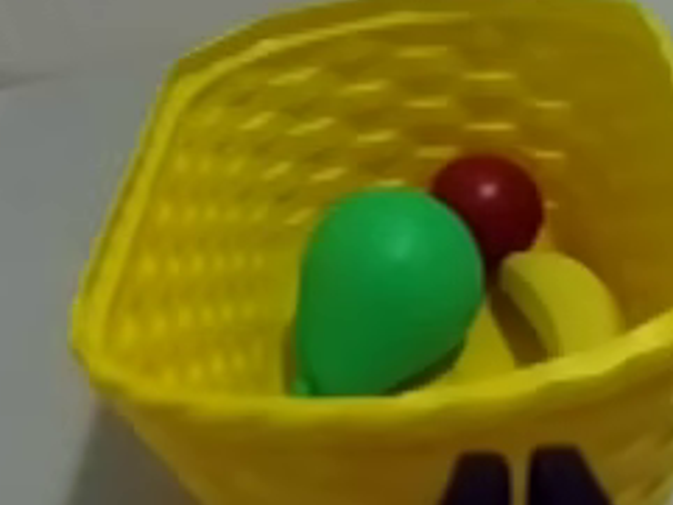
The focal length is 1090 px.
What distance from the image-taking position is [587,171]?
0.418 m

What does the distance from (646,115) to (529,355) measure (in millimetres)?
95

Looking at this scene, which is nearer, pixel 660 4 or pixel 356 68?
pixel 356 68

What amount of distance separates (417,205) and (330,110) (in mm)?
78

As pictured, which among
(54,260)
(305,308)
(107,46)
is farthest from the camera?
(107,46)

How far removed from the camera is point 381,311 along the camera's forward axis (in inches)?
14.58

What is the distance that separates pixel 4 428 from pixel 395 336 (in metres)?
0.192

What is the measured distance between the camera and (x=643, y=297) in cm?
36.6

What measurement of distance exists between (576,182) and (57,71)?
0.452 metres

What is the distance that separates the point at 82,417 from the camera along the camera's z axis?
44.8 cm

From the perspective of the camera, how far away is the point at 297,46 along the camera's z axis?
0.433m

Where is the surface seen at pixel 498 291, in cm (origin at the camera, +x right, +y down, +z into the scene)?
(6.2, 1.5, 41.0)

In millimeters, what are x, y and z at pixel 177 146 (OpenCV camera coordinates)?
(-59, -39, 395)

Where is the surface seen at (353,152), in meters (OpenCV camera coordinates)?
(0.007, -0.042, 0.455)

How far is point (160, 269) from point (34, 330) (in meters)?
0.173

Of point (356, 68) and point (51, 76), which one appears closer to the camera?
point (356, 68)

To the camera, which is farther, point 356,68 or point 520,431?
point 356,68

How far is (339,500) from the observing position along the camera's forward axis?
266 millimetres

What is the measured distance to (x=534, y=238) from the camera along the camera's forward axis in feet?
1.401

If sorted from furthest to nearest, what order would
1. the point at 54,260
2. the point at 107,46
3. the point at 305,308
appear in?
the point at 107,46 → the point at 54,260 → the point at 305,308

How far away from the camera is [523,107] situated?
434 millimetres

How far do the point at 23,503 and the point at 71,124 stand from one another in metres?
0.323

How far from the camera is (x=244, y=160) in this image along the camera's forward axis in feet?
1.416
